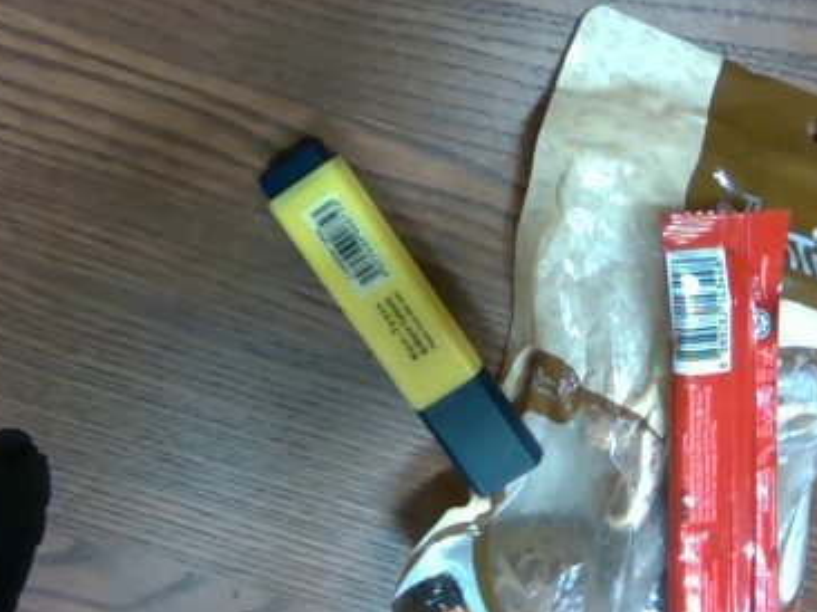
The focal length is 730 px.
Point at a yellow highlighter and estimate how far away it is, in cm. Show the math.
Pixel: (324, 211)
Edges: (285, 152), (512, 481)
Span in the image = √((512 − 285)² + (481 − 152)²) = 400 px
Real span ≈ 11.7 cm
Depth = focal length × real span ÷ span in the image = 730 × 11.7 ÷ 400 = 21.4 cm
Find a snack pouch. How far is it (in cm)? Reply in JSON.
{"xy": [677, 132], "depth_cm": 20.3}
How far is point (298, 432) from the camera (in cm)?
23.5
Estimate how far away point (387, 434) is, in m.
0.236
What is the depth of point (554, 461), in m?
0.216
